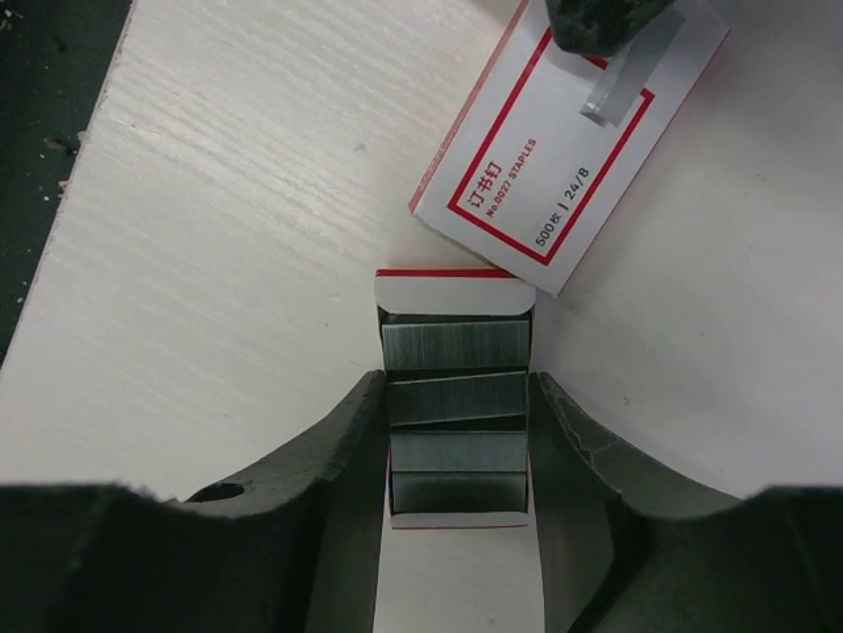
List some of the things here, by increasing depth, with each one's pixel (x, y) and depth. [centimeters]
1. white red staple box: [523, 180]; 12.4 cm
2. white red staple box: [456, 343]; 13.9 cm

